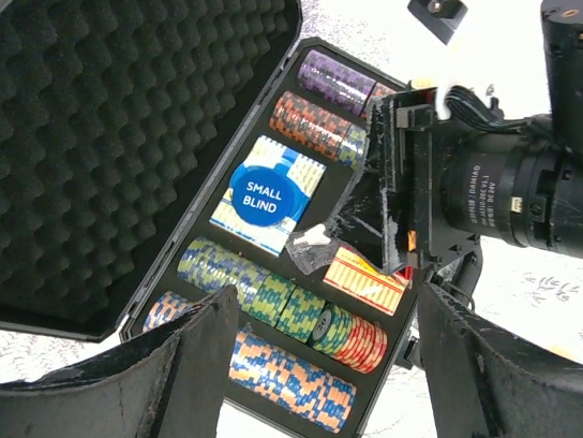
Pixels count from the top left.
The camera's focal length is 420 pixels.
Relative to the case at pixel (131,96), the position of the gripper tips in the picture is lower.
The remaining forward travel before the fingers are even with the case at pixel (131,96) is 163 millimetres.
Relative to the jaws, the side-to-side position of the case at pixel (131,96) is 126 millimetres left.
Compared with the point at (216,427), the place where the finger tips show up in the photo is higher.
